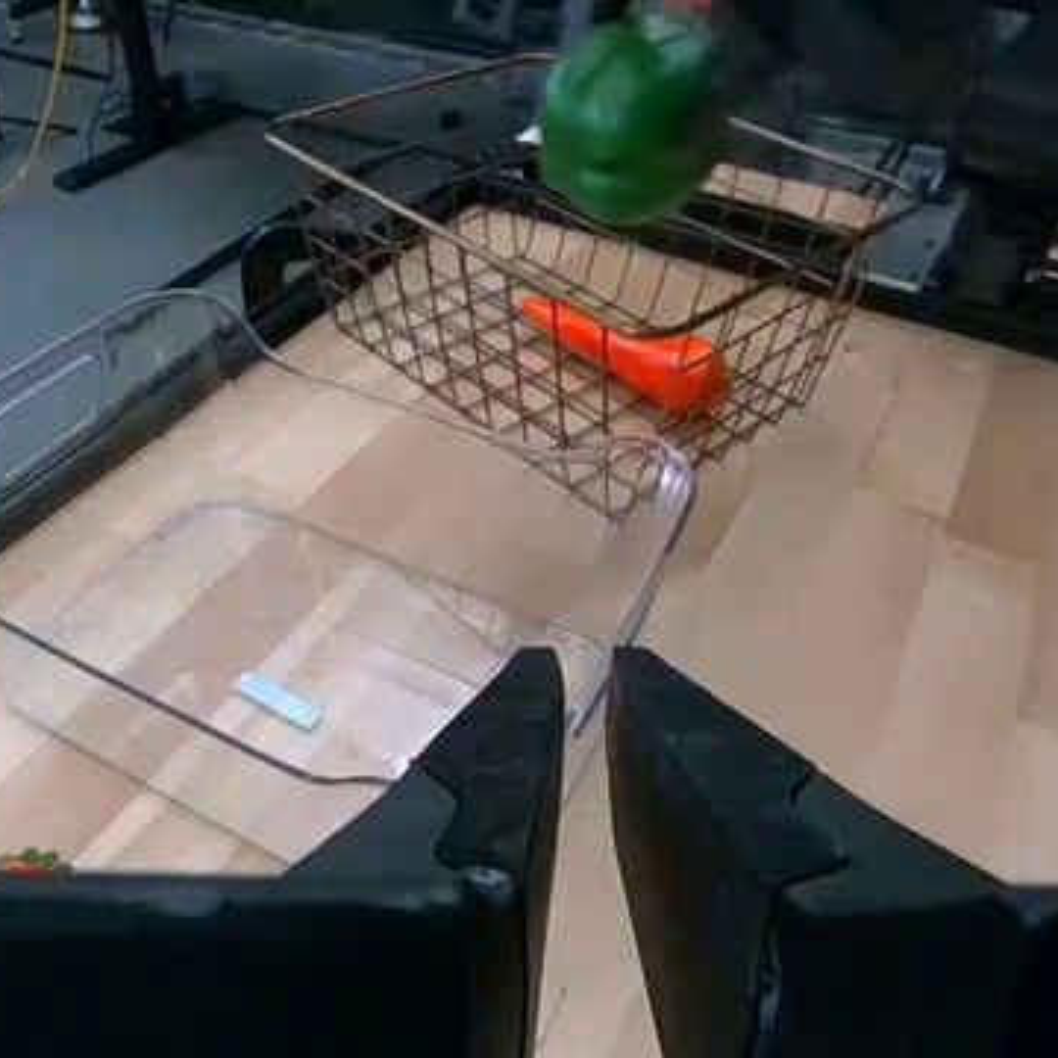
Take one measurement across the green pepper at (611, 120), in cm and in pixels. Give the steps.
Real size ≈ 7.1 cm
Edges: (545, 120), (724, 120)
Size in pixels = 724 − 545 = 179 px
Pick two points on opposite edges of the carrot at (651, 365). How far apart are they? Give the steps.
Real size ≈ 10.2 cm
Edges: (560, 342), (728, 385)
Size in pixels = √((728 − 560)² + (385 − 342)²) = 173 px
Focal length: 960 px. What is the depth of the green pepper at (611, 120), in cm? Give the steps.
Distance from the camera = focal length × real size ÷ size in pixels = 960 × 7.1 ÷ 179 = 38.1 cm
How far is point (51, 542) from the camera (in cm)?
44.7
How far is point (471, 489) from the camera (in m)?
0.486
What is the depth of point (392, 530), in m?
0.462
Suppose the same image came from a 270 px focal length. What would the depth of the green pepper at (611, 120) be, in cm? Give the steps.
Distance from the camera = focal length × real size ÷ size in pixels = 270 × 7.1 ÷ 179 = 10.7 cm
